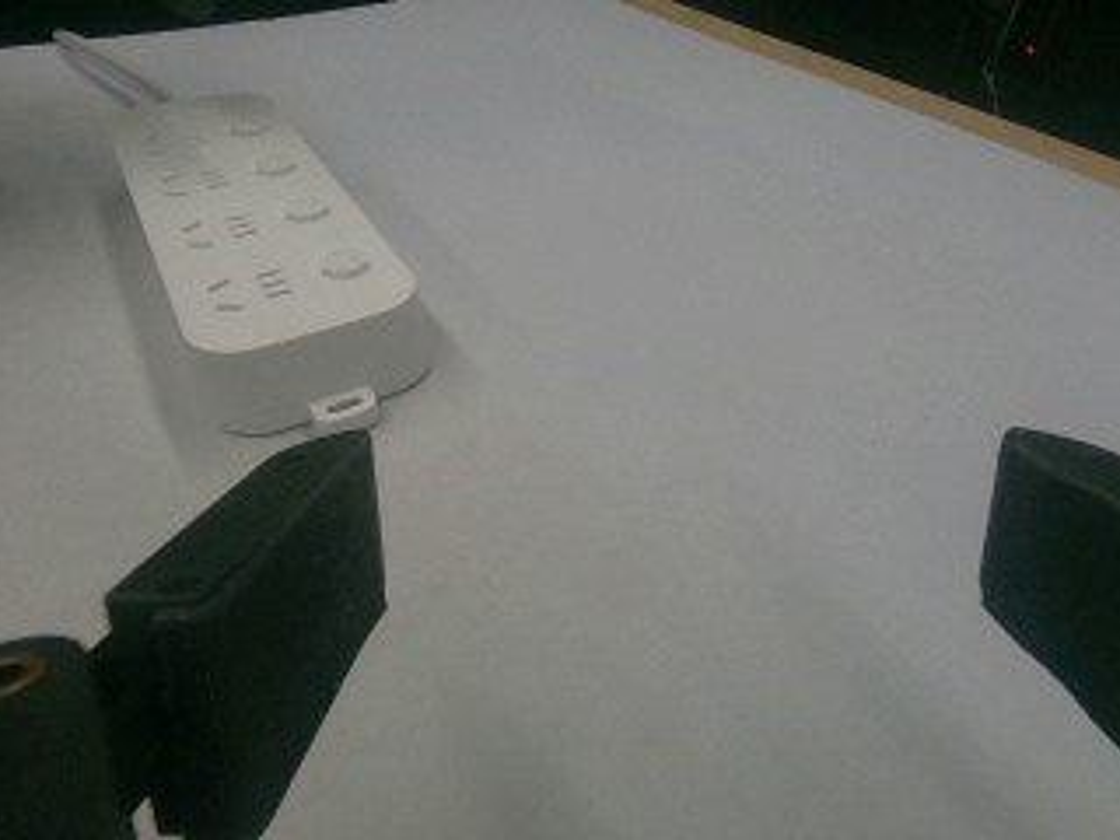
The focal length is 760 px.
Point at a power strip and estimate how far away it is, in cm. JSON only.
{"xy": [288, 285], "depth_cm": 23.1}
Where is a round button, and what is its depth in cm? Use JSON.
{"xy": [348, 264], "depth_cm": 23.7}
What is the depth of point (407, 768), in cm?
15.5
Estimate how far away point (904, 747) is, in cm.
16.4
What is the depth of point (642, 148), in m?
0.396
